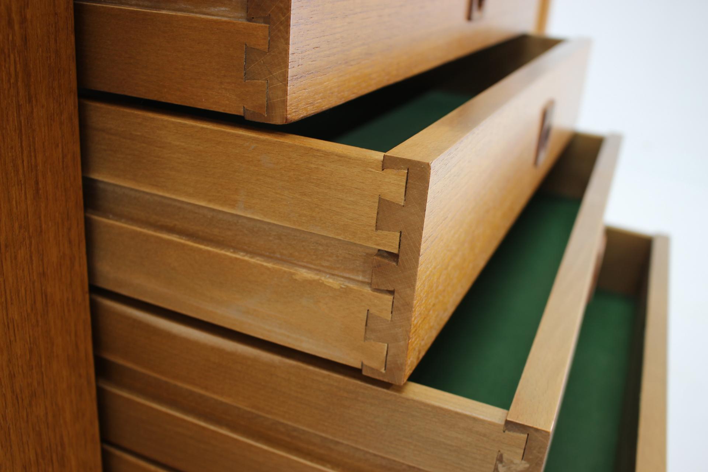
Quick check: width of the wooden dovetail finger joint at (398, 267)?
about 23 mm
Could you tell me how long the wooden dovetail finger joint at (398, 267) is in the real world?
about 114 mm
